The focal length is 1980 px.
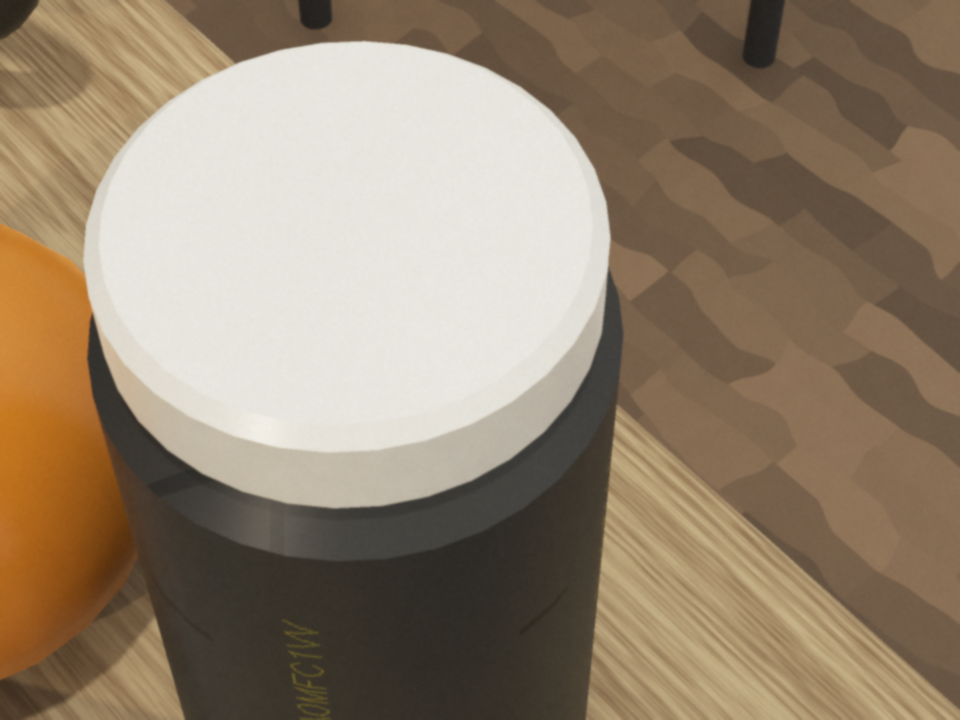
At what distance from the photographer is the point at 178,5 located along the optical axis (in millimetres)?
1714

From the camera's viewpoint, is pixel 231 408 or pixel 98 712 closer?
pixel 231 408

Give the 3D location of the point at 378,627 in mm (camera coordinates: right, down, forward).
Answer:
(-12, 31, 229)

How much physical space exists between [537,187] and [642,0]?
1531 mm

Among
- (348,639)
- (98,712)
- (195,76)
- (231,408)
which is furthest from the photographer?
(195,76)

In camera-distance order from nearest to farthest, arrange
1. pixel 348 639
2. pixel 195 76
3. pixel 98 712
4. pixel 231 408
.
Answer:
pixel 231 408, pixel 348 639, pixel 98 712, pixel 195 76

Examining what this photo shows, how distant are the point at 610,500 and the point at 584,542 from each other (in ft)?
0.337

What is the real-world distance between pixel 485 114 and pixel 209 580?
62 millimetres

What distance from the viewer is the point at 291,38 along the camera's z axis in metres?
1.691

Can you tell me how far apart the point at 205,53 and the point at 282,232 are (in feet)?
0.664

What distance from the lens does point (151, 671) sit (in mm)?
328

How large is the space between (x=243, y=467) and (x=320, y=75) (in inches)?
1.96

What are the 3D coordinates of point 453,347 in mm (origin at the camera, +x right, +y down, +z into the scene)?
(-3, -1, 207)

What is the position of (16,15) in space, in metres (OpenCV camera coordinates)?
(-0.086, -0.064, 0.367)

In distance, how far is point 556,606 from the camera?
248 mm

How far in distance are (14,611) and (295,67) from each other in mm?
101

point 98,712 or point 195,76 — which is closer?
point 98,712

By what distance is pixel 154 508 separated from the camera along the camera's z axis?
8.84 inches

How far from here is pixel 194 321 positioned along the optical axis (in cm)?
20.9

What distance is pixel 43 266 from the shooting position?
0.300 m

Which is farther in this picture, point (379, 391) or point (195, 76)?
point (195, 76)

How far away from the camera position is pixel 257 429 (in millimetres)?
203

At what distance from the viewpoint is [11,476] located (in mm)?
280
